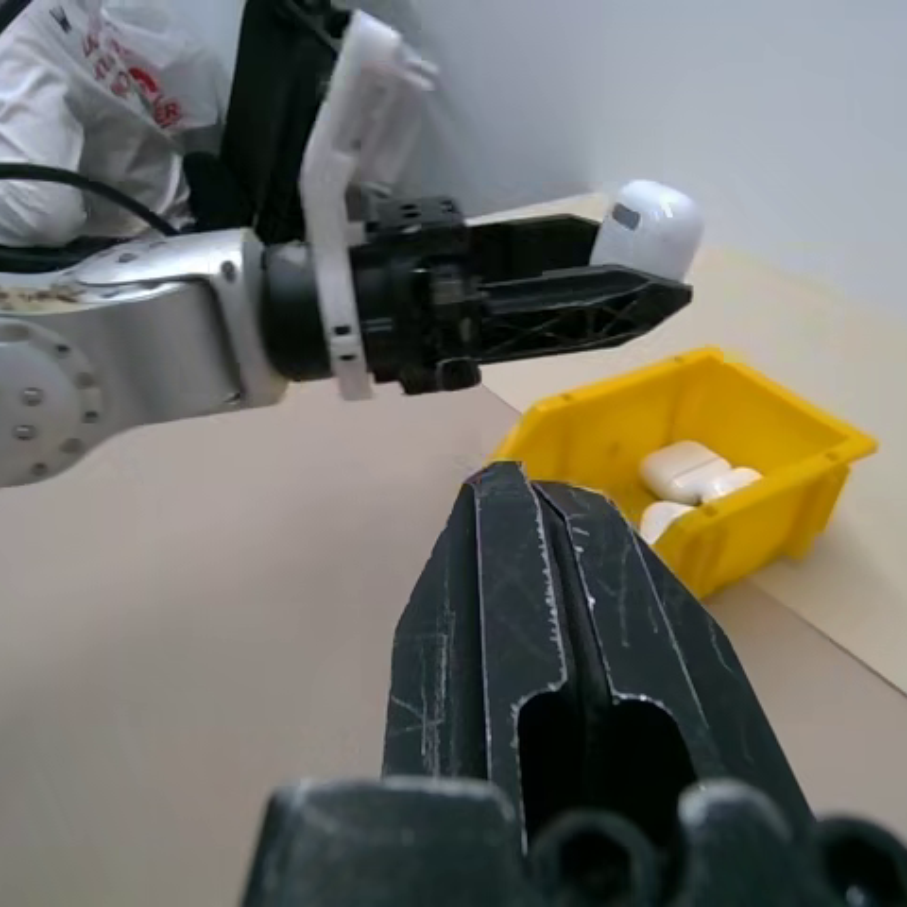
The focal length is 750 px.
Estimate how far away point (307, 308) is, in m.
0.246
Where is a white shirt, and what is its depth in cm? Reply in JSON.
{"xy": [57, 97], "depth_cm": 103.9}
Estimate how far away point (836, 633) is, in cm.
37.6
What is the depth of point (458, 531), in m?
0.076
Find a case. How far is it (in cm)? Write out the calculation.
Location: (649, 227)
Endpoints: (603, 219), (700, 238)
Size in pixels = sqrt((700 - 603)**2 + (238 - 219)**2) = 99 px
Physical size ~ 3.3 cm
Depth = focal length * physical size / size in pixels = 750 * 3.3 / 99 = 25.0 cm
